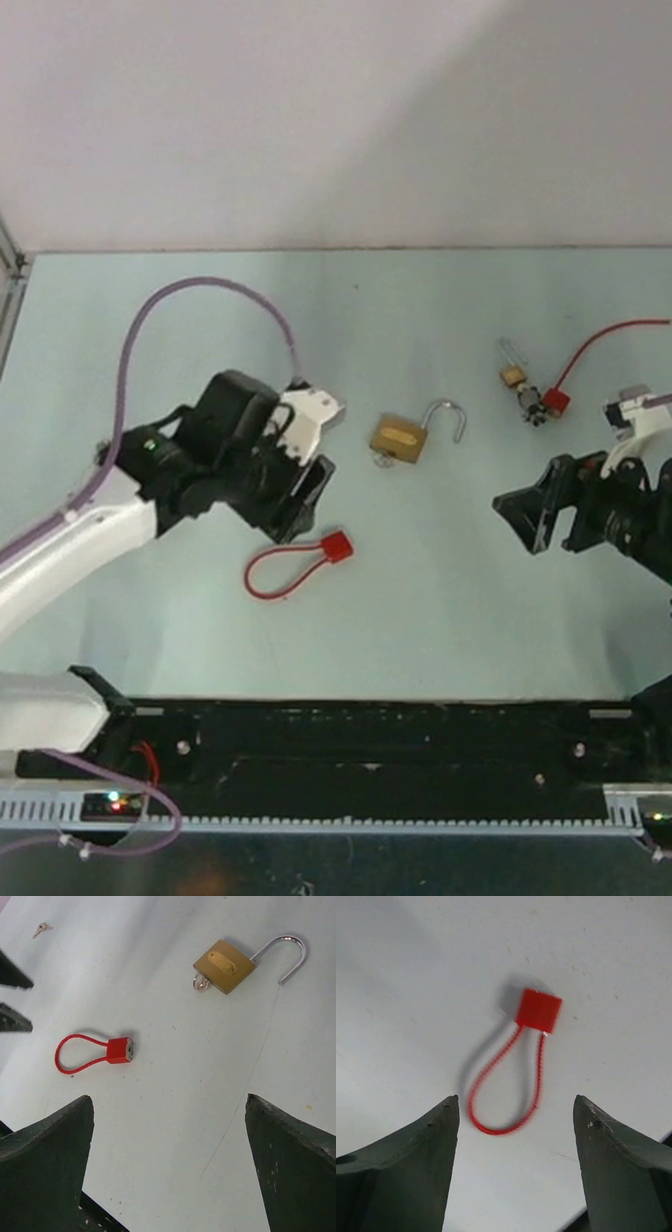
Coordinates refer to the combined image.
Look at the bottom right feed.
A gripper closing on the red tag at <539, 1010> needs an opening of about 3.4 cm.
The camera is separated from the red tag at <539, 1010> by 24.7 cm.
